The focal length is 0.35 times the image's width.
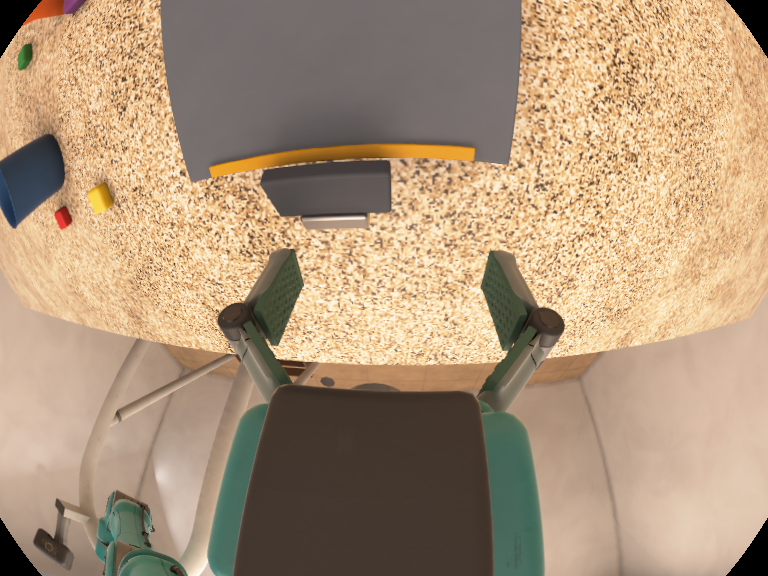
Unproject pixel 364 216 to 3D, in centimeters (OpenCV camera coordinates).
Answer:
(-1.0, -3.6, 13.1)

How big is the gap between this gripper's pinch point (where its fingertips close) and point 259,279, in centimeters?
6.5

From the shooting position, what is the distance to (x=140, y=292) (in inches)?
10.58

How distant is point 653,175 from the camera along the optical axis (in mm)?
142

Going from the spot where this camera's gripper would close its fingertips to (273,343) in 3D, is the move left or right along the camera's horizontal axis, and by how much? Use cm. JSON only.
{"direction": "left", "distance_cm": 5.3}

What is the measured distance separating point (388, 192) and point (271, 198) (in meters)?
0.056

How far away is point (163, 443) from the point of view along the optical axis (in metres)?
1.647

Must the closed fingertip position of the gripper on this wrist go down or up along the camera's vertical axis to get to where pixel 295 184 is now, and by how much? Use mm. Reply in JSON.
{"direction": "up", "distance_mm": 35}

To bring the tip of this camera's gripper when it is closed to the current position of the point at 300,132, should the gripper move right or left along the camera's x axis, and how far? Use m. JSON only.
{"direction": "left", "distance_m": 0.044}

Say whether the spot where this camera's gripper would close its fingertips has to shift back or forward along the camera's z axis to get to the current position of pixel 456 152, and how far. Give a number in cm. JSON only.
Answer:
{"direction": "back", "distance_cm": 2.4}

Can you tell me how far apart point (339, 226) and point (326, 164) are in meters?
0.038

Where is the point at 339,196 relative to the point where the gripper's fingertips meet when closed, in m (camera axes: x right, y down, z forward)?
(-0.024, -0.031, -0.017)

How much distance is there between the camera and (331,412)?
0.110 feet

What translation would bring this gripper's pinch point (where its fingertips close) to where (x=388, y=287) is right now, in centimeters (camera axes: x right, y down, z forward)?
(0.0, 1.0, 11.0)

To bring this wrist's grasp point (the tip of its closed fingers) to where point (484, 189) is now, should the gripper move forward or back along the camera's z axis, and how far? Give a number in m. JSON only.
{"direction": "forward", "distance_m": 0.042}

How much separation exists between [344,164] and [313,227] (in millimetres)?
43

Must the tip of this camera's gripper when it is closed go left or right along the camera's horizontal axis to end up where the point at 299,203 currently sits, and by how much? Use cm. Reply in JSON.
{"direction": "left", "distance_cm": 4.5}

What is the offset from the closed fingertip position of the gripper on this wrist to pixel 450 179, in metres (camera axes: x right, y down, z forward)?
(0.043, -0.065, 0.039)

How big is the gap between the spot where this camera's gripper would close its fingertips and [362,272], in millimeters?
102

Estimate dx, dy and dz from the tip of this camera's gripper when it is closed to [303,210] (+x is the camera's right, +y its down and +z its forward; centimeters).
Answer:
(-4.5, -2.8, -0.7)
